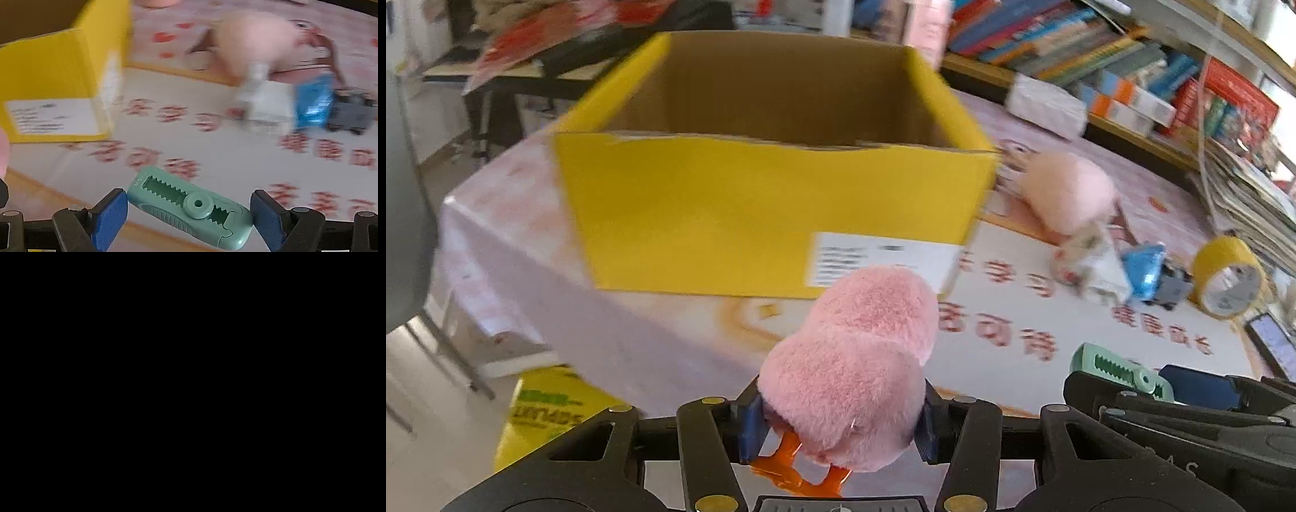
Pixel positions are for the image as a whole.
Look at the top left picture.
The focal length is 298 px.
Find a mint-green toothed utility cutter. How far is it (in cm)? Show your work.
Pixel: (193, 206)
Endpoints: (181, 229), (199, 187)
Span in the image = sqrt((199 - 181)^2 + (229 - 187)^2) = 46 px
Real span ≈ 2.2 cm
Depth = focal length * real span / span in the image = 298 * 2.2 / 46 = 14.3 cm
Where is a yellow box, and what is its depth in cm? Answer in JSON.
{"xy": [11, 75], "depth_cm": 21.2}
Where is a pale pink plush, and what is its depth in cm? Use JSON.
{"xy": [258, 43], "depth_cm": 29.3}
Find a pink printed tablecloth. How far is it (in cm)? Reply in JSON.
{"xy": [277, 178], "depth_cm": 23.7}
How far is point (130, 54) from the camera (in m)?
0.38
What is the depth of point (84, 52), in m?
0.21
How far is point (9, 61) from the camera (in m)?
0.20
